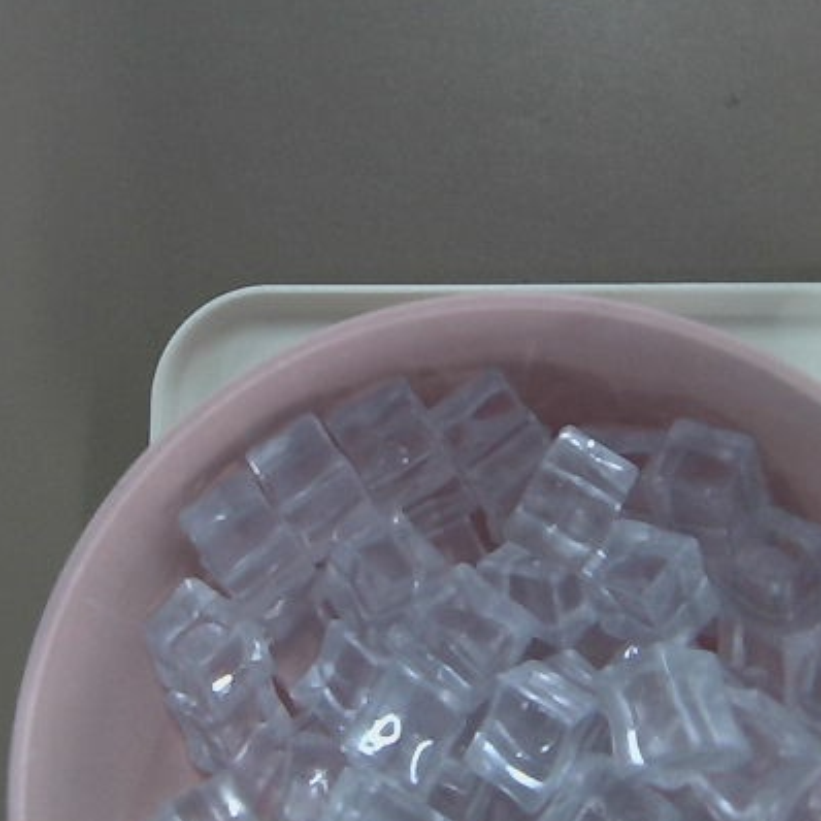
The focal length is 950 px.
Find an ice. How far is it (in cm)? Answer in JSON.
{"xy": [654, 593], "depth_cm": 21.6}
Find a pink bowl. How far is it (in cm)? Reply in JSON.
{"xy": [93, 753], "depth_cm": 21.2}
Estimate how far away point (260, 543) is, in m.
0.222
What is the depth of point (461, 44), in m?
0.294
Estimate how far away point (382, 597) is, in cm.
22.7
